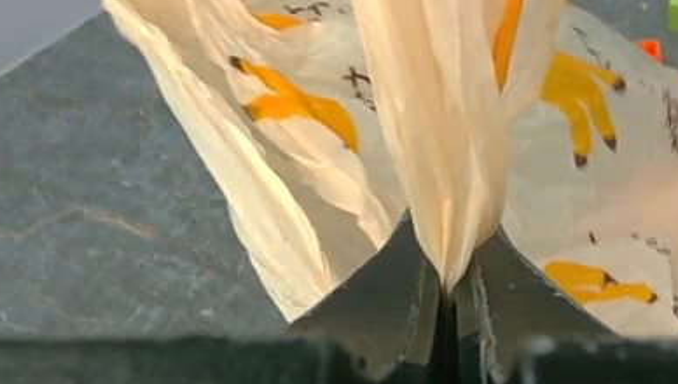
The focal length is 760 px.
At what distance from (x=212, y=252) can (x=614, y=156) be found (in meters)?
0.28

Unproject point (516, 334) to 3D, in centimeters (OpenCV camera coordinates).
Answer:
(1.8, 1.4, 7.7)

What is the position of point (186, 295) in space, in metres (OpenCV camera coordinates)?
(-0.088, 0.060, 0.475)

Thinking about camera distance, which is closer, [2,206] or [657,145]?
[657,145]

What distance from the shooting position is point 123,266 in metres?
0.51

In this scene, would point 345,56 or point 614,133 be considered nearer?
point 345,56

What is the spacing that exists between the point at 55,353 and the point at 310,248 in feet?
0.56

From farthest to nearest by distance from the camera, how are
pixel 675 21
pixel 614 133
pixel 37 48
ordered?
pixel 37 48 → pixel 675 21 → pixel 614 133

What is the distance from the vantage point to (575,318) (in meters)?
0.08

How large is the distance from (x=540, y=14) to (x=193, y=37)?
0.15 m

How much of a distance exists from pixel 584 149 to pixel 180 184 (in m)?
0.33

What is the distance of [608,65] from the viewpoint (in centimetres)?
30.2

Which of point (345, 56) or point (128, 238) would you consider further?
point (128, 238)

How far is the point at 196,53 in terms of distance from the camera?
0.816 feet

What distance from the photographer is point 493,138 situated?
0.335 ft

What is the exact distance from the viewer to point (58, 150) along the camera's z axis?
1.990 feet

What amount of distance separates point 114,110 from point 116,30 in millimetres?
114

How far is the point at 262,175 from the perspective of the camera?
0.22m

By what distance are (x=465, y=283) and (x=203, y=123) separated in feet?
0.52

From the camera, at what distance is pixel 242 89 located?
9.40 inches

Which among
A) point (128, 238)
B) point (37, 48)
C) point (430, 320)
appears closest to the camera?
point (430, 320)

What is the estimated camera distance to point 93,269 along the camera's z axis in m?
0.51

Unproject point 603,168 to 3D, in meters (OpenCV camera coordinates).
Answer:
(0.100, -0.009, 0.274)
